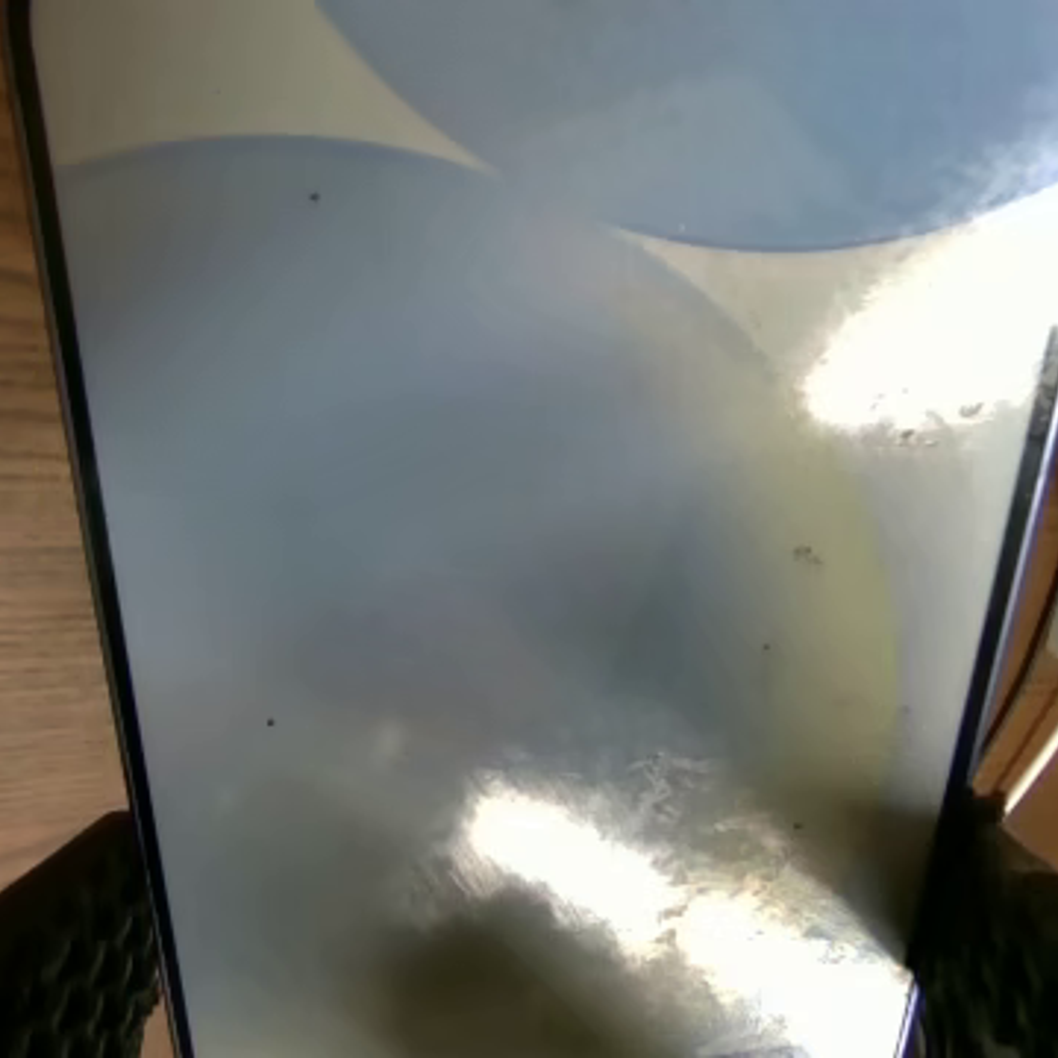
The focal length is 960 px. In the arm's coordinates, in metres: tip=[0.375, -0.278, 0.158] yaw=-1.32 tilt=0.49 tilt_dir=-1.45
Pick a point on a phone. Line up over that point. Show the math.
Phone: pixel (571, 292)
Spot straight below the gripper: (494, 868)
Error right in the picture ≈ 0.005 m
Error up in the picture ≈ 0.057 m
Picture right, in the arm's axes = (cos(yaw), sin(yaw)) = (cos(-1.32), sin(-1.32)) = (0.248, -0.969)
Picture up, in the arm's axes = (-sin(yaw), cos(yaw)) = (0.969, 0.248)
Move = error right · picture right + error up · picture up = 0.005 · (0.248, -0.969) + 0.057 · (0.969, 0.248) = (0.056, 0.009) m
Target = tip + move = (0.375, -0.278) + (0.056, 0.009) = (0.431, -0.269) m
Length of the move = √(0.056² + 0.009²) = 0.057 m
Lined up before the move (within 0.02 m)? 0.057 ≥ 0.02, so no
